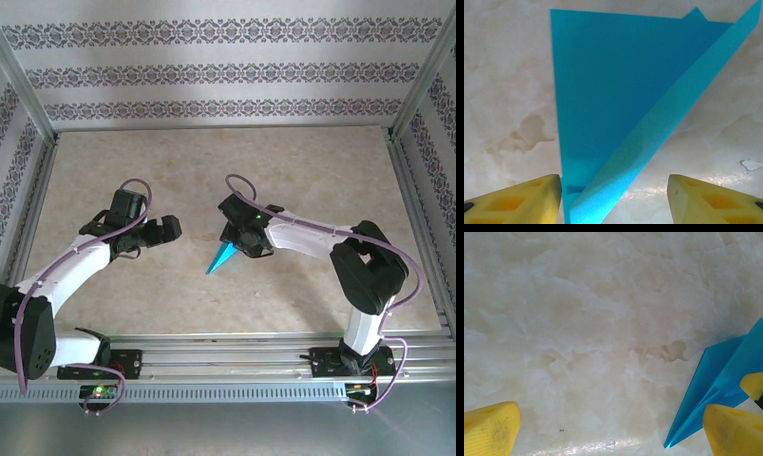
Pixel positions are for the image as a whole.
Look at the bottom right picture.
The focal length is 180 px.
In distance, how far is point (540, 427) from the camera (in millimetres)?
165

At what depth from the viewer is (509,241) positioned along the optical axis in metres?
0.16

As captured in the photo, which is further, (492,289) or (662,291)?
(662,291)

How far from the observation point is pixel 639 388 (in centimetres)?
20.7

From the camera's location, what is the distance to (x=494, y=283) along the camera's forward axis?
0.500 ft

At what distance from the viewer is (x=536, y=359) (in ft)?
0.54

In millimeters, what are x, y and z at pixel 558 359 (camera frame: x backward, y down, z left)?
(-172, 14, 48)

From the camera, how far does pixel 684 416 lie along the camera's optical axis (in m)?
0.23

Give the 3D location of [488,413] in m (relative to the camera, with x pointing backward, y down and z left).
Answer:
(-0.076, 0.029, 0.051)

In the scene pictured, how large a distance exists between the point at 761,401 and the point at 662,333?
11.4cm

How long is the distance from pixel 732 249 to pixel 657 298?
0.549 feet

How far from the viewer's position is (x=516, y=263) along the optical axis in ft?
0.52

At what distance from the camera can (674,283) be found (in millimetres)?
229

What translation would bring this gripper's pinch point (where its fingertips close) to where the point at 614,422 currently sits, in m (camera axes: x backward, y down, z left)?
(-0.100, 0.047, -0.004)

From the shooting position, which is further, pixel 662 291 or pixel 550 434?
pixel 662 291

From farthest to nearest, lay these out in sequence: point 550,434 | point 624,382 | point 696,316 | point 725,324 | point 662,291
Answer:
point 725,324 > point 696,316 > point 662,291 > point 624,382 > point 550,434

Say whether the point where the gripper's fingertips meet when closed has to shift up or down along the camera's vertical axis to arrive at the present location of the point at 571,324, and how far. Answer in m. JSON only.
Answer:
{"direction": "up", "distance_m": 0.054}

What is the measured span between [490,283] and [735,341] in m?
0.31

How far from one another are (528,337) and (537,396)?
0.176 ft

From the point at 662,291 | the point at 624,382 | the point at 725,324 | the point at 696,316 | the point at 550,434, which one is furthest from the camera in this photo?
the point at 725,324

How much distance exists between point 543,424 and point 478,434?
10.8 centimetres

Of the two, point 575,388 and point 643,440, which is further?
point 643,440

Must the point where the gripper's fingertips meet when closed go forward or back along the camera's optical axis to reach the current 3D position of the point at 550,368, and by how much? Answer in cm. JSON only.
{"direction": "forward", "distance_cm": 7.5}

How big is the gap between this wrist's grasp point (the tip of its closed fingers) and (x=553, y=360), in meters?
0.10

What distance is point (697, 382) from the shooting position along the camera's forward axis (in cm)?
23.7

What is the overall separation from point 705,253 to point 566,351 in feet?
0.76

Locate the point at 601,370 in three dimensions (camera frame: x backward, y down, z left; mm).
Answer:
(-189, 25, 9)
